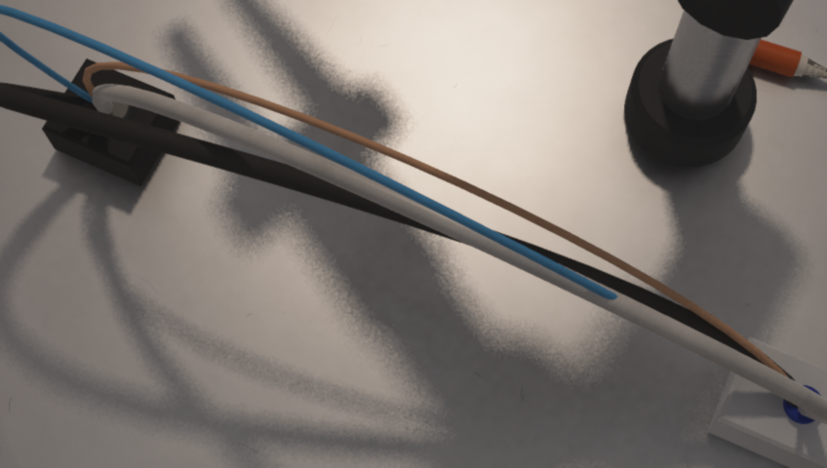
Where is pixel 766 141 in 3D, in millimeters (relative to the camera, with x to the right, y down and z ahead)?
(215, -56, 755)

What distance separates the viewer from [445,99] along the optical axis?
76.8 cm

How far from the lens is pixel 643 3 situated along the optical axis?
0.793 m

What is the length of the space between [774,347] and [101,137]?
0.400 m

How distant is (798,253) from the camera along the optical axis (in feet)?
2.388

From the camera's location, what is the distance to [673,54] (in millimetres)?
689

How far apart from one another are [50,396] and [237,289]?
0.121 metres

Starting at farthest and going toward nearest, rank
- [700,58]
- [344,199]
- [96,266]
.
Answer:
[96,266] > [700,58] > [344,199]

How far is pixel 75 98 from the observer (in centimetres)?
70.7

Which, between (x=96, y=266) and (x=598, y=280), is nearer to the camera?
(x=598, y=280)

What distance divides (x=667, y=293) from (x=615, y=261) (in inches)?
1.27

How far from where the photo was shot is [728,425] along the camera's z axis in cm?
66.2

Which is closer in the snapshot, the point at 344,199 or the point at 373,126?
the point at 344,199

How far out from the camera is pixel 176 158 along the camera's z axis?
2.474 ft

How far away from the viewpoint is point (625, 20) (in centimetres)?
78.8

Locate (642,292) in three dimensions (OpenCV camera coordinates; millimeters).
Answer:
(115, 30, 621)

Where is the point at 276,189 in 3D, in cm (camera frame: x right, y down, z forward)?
(-8.3, -2.7, 74.6)

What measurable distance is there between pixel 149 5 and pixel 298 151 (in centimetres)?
28.4

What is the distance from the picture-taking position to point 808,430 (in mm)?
658

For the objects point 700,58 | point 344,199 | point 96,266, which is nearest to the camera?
point 344,199

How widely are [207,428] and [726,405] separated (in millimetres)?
285

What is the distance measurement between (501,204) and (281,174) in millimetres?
108

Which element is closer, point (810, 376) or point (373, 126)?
point (810, 376)
